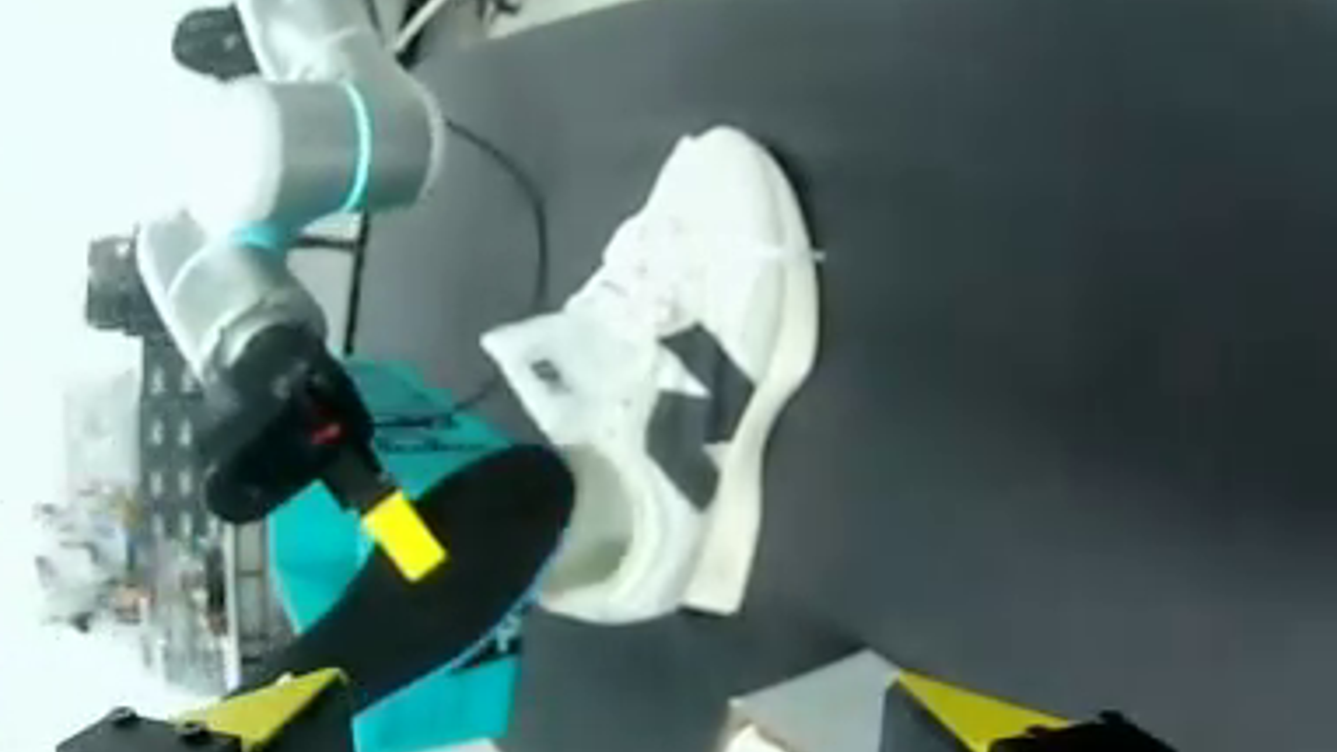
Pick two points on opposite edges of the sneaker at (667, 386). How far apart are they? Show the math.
Actual size ~ 23.5 cm
Edge pixels: (632, 220), (717, 613)
Size in pixels = sqrt((717 - 632)**2 + (613 - 220)**2) = 402 px
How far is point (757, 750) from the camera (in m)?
0.289
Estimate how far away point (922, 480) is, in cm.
33.8
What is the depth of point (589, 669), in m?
0.564
